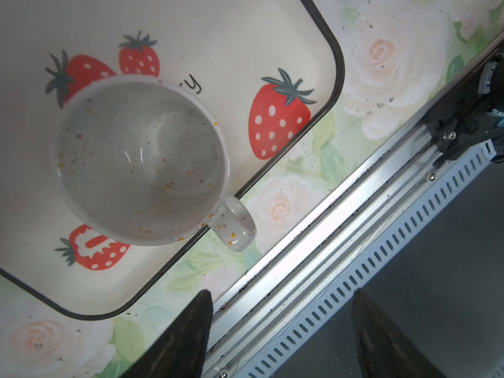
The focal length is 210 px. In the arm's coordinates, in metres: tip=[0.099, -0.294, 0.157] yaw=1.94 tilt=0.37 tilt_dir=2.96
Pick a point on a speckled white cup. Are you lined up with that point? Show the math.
Speckled white cup: at (139, 160)
Going straight down, the gripper lands at: (255, 209)
Error right in the image ≈ -0.101 m
Error up in the image ≈ 0.054 m
Image right, in the arm's axes = (cos(yaw), sin(yaw)) = (cos(1.94), sin(1.94)) = (-0.361, 0.933)
Image up, in the arm's axes = (-sin(yaw), cos(yaw)) = (-0.933, -0.361)
Move = error right × image right + error up × image up = -0.101 × (-0.361, 0.933) + 0.054 × (-0.933, -0.361) = (-0.014, -0.114) m
New position = tip + move = (0.099, -0.294) + (-0.014, -0.114) = (0.085, -0.408) m
Length of the move = √((-0.014)² + (-0.114)²) = 0.115 m
Lined up (within 0.02 m)? 0.115 ≥ 0.02, so no
